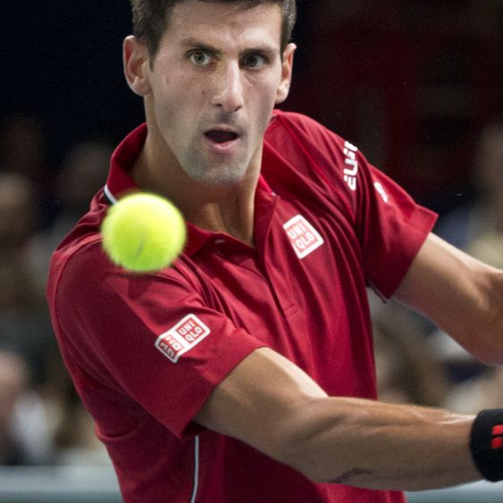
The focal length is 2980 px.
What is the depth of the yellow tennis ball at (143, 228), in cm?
582.8
